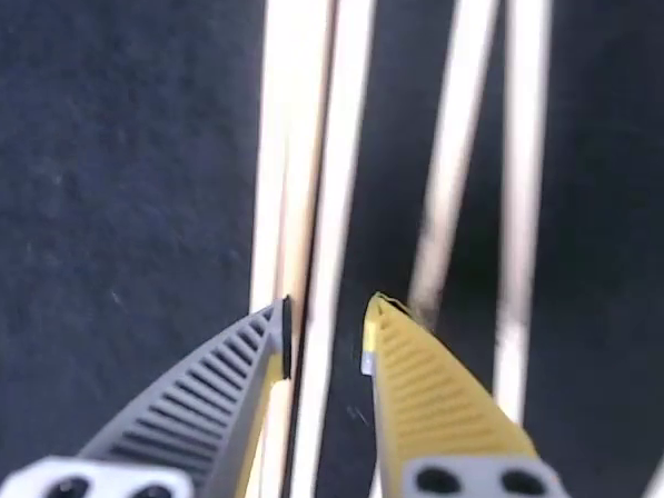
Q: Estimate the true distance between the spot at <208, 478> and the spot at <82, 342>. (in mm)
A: About 81 millimetres
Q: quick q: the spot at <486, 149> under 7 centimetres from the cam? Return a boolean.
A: False
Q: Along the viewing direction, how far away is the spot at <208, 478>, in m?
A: About 0.077 metres
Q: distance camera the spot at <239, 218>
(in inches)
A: About 4.9 inches
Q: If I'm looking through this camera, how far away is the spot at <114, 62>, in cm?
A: About 10.9 centimetres
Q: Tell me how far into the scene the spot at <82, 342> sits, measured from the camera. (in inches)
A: About 5.5 inches
